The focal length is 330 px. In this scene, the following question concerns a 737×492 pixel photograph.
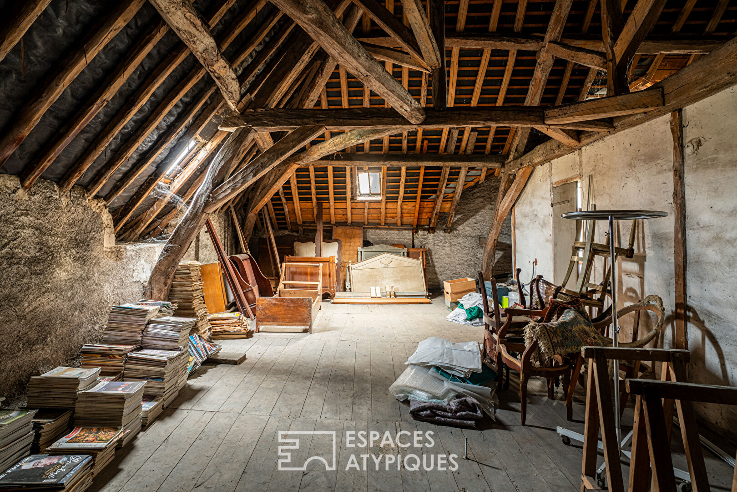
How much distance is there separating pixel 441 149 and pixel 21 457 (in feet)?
21.6

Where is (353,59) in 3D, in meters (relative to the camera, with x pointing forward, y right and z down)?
(2.66, -0.12, -1.48)

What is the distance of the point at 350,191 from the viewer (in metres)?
7.66

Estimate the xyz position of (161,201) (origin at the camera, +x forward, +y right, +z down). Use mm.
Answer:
(4848, -2998, -643)

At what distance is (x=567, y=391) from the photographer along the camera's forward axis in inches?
117

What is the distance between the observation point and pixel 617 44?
11.5ft

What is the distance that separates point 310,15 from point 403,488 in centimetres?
302

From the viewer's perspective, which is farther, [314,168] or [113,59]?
[314,168]

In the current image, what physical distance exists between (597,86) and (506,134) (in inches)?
60.5

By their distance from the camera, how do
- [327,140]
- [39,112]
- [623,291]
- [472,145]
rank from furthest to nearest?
[472,145]
[327,140]
[623,291]
[39,112]

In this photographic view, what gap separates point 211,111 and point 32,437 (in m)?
3.25

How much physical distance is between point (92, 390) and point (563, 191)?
6.08 m

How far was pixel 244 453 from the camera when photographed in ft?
7.60

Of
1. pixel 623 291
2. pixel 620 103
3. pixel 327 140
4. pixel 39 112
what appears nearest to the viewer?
pixel 39 112

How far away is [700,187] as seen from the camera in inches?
111

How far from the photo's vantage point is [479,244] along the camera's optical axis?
8.57 metres

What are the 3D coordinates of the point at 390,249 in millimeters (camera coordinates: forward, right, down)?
(8320, 538, 96)

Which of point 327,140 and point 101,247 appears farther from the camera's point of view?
point 327,140

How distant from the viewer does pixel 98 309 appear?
364 cm

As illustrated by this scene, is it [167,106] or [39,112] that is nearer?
[39,112]

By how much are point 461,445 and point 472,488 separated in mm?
405

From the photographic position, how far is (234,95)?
3.55m

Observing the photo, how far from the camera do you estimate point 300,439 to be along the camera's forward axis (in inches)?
96.5
